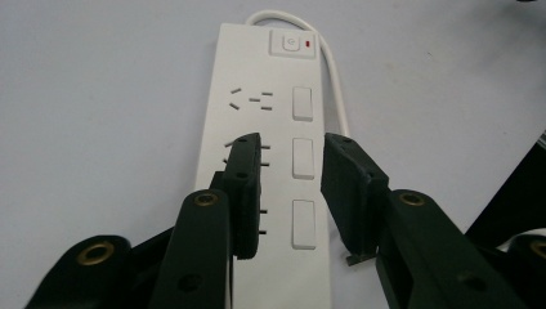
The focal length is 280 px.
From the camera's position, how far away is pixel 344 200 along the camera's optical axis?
0.290 ft

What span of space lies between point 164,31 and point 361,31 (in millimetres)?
188

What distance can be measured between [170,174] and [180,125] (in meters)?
0.04

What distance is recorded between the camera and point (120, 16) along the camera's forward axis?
25.9cm

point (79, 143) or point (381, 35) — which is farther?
point (381, 35)

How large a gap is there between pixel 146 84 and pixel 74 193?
100 millimetres

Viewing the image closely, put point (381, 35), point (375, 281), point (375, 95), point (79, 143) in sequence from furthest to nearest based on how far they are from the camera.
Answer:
point (381, 35)
point (375, 95)
point (79, 143)
point (375, 281)

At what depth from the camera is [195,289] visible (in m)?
0.05

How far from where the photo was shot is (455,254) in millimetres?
56

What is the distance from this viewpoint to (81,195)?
0.19 metres

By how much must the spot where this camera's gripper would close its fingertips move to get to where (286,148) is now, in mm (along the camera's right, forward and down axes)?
(-1, 78, -10)

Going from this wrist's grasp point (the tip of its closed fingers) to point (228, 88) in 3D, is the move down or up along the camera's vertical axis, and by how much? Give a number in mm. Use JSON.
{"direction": "up", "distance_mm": 56}

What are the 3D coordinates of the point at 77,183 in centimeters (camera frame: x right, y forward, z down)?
(-13.6, 19.3, 2.1)

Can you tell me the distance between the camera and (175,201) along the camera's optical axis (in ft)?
0.64

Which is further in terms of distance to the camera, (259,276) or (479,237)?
(479,237)

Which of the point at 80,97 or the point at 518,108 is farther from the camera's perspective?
the point at 518,108

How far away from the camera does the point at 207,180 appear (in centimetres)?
17.7

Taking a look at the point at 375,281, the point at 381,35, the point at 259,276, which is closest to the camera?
the point at 259,276

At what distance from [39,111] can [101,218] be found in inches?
4.10

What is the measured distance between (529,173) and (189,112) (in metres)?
0.28

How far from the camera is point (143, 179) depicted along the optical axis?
0.20m

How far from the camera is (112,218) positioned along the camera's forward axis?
18.6cm

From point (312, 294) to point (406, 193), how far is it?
0.10 meters

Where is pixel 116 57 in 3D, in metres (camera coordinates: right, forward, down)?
(-0.135, 0.241, -0.084)

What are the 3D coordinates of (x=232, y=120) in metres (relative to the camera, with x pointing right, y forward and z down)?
(-0.028, 0.197, -0.024)

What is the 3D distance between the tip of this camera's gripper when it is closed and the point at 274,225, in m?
0.07

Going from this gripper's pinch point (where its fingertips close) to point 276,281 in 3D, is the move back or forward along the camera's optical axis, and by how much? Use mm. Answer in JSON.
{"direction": "forward", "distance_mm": 43}
